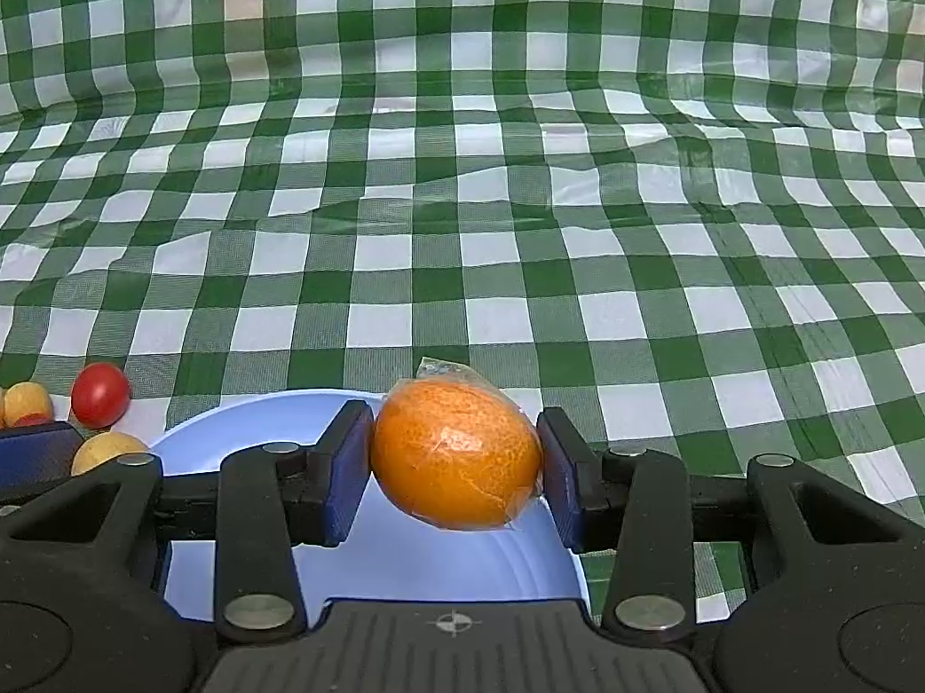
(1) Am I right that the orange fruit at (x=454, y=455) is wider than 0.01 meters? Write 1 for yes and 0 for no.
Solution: 1
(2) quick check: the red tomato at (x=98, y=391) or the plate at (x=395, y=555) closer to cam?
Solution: The plate.
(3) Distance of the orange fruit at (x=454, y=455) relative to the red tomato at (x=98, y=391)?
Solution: 0.245 meters.
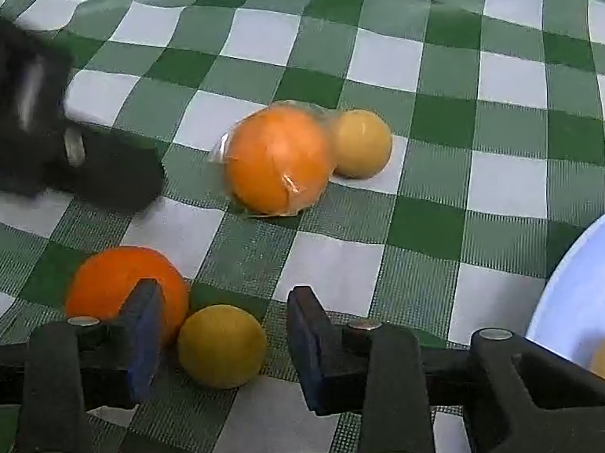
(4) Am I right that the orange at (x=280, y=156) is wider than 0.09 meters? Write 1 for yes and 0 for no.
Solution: 0
